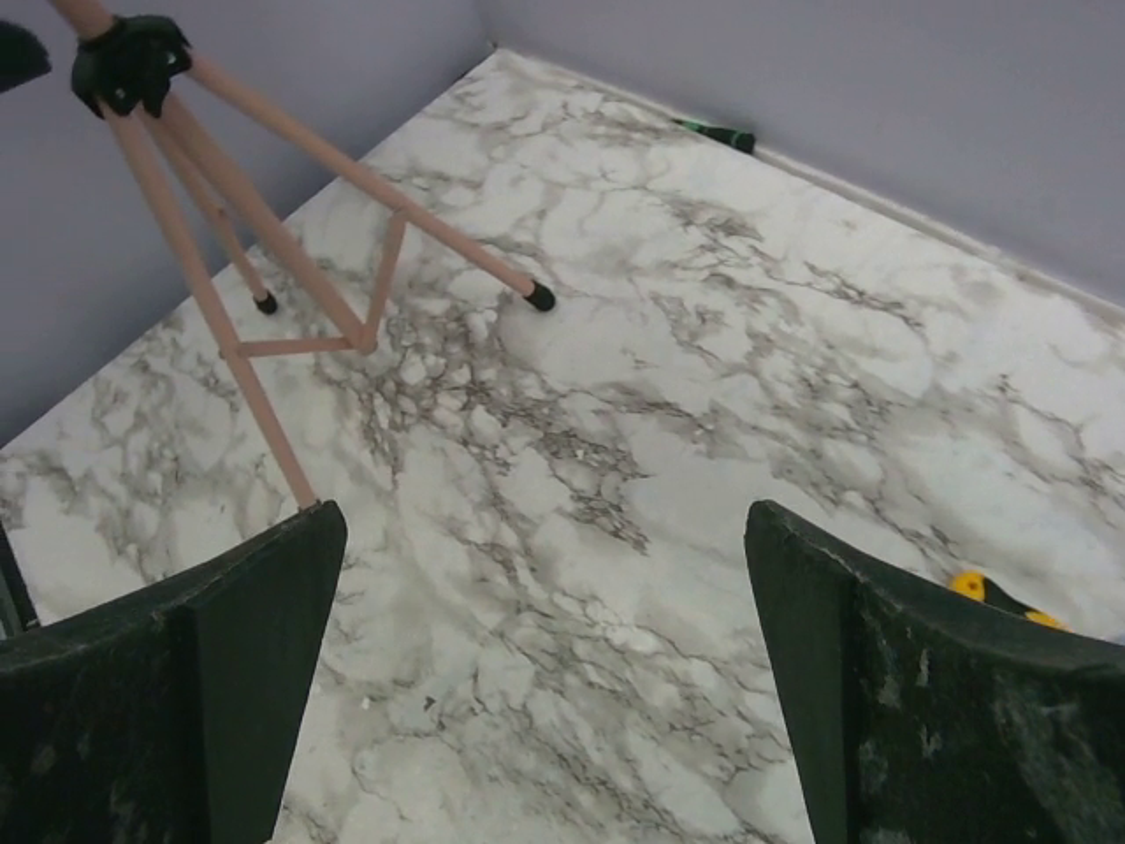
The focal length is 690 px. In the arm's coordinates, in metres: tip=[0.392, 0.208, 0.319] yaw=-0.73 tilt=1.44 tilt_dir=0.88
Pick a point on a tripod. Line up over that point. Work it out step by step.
Tripod: pixel (130, 57)
Where the gripper would land: (679, 731)
Error right in the picture ≈ -0.220 m
Error up in the picture ≈ 0.278 m
Picture right, in the arm's axes = (cos(yaw), sin(yaw)) = (cos(-0.73), sin(-0.73)) = (0.745, -0.667)
Picture up, in the arm's axes = (-sin(yaw), cos(yaw)) = (0.667, 0.745)
Move = error right × picture right + error up × picture up = -0.220 × (0.745, -0.667) + 0.278 × (0.667, 0.745) = (0.022, 0.354) m
Goal = tip + move = (0.392, 0.208) + (0.022, 0.354) = (0.414, 0.562) m
Length of the move = √(0.022² + 0.354²) = 0.355 m
Lined up before the move (within 0.02 m)? 0.355 ≥ 0.02, so no
